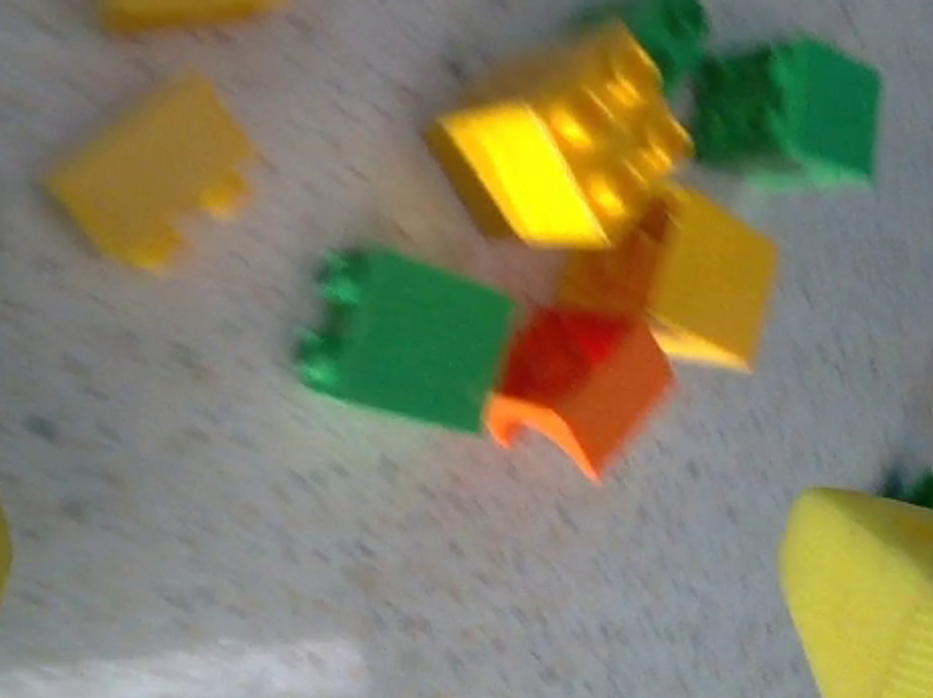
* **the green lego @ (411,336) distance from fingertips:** 6.8 cm
